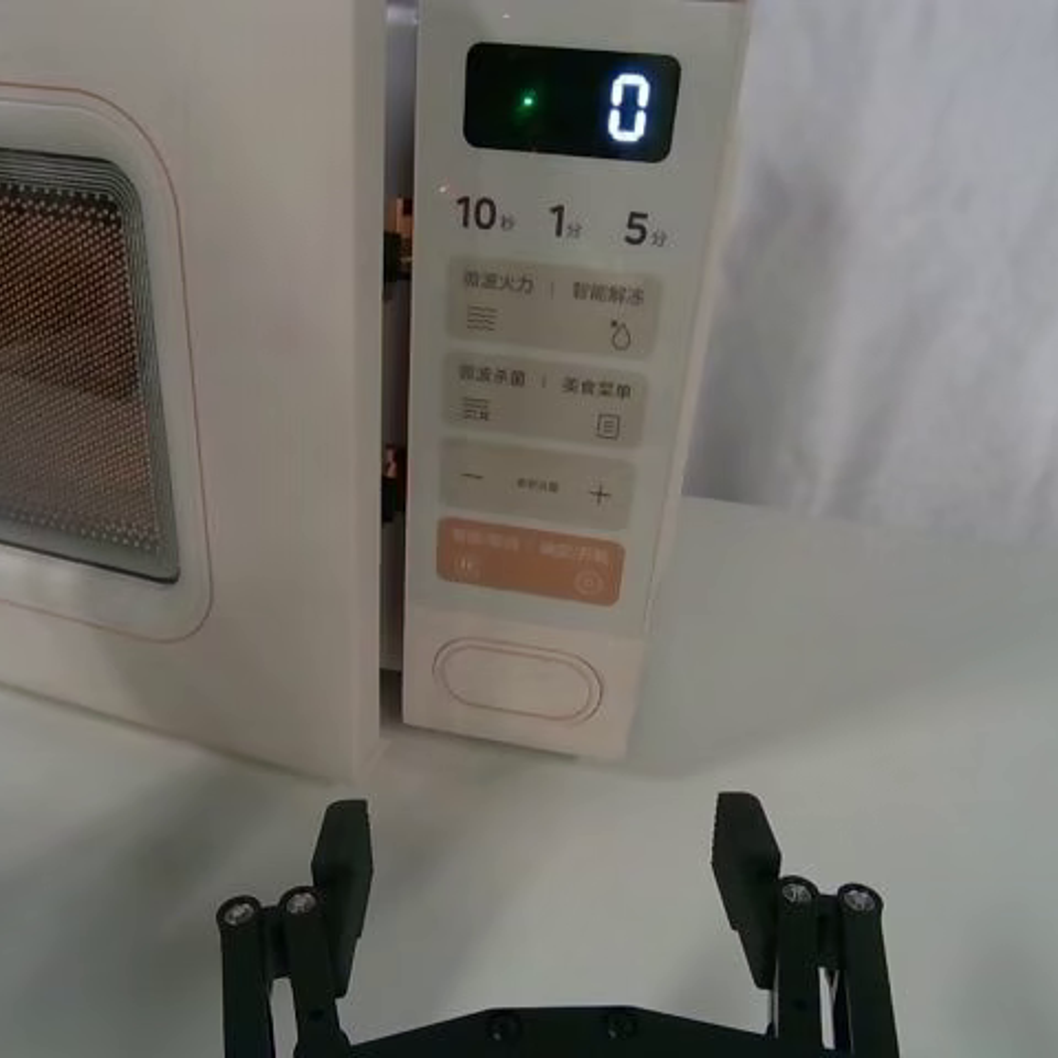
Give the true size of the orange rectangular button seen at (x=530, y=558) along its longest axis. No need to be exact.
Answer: 0.06 m
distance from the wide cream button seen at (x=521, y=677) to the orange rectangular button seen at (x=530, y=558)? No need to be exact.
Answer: 0.05 m
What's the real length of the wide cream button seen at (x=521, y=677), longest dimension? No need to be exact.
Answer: 0.06 m
